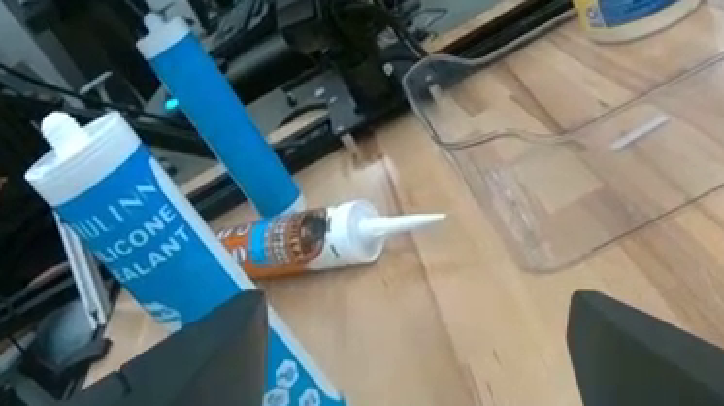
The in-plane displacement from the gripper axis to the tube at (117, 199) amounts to 11.5 cm left and 3.2 cm down.
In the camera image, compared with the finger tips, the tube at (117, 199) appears higher.
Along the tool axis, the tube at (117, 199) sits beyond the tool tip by 15.5 cm.
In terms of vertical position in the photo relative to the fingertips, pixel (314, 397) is further down.
